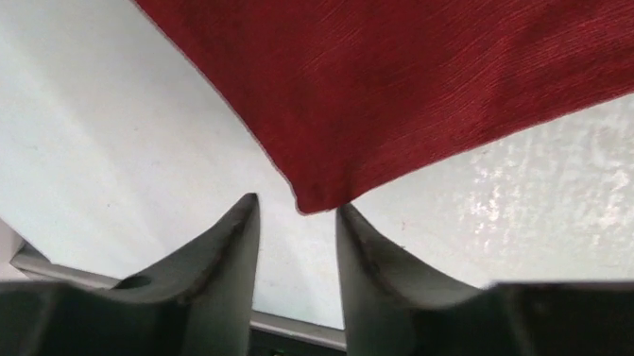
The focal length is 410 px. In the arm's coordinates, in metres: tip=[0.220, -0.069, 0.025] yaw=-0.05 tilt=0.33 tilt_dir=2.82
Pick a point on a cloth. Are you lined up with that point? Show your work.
Cloth: at (390, 45)
Spot straight below the gripper: (300, 195)
Offset right in the image: about 0.024 m
Offset up in the image: about 0.064 m
Image right, in the arm's axes = (cos(yaw), sin(yaw)) = (cos(-0.05), sin(-0.05)) = (0.999, -0.050)
Image up, in the arm's axes = (-sin(yaw), cos(yaw)) = (0.050, 0.999)
Move = offset right * image right + offset up * image up = 0.024 * (0.999, -0.050) + 0.064 * (0.050, 0.999) = (0.027, 0.063) m
Target = tip + move = (0.220, -0.069) + (0.027, 0.063) = (0.247, -0.006) m
Distance to move = sqrt(0.027^2 + 0.063^2) = 0.069 m
Lined up (within 0.02 m)? 0.069 >= 0.02, so no
